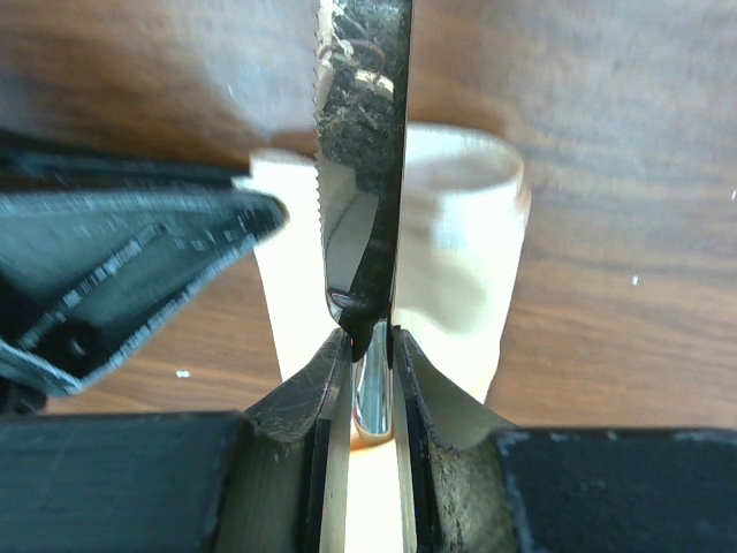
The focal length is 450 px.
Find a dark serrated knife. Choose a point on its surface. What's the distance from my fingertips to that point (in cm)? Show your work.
Where the fingertips would meet: pixel (373, 338), depth ≈ 14.9 cm
Dark serrated knife: pixel (364, 33), depth ≈ 8.3 cm
Ahead = object depth - fingertip depth = 8.3 - 14.9 = -6.6 cm
Right of the fingertips ≈ -0.1 cm
Down from the fingertips ≈ -6.4 cm
Total distance = √(ahead² + right² + down²) = √((-6.6)² + (-0.1)² + (-6.4)²) = 9.2 cm
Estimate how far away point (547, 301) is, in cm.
16.6
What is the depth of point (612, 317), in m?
0.166
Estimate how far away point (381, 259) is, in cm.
11.5
